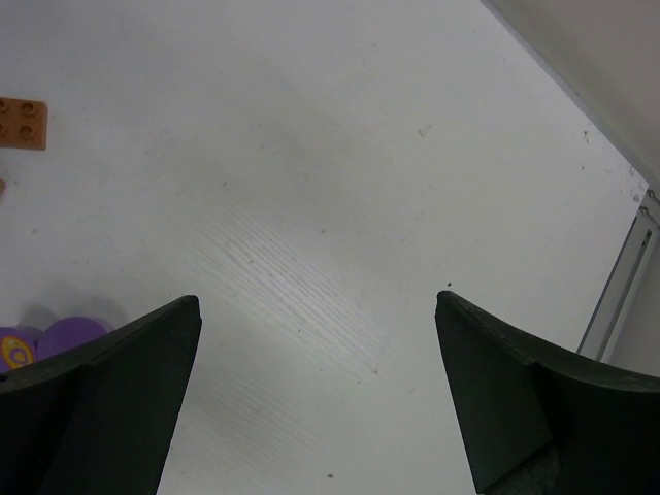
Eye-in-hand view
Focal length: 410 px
how much left or right till im lined up with the brown lego at <24, 118> 200 millimeters left
Question for the scene: gripper goes 300 millimeters ahead in its facing direction — is the brown lego at <24, 118> still beyond it? Reply YES or NO. NO
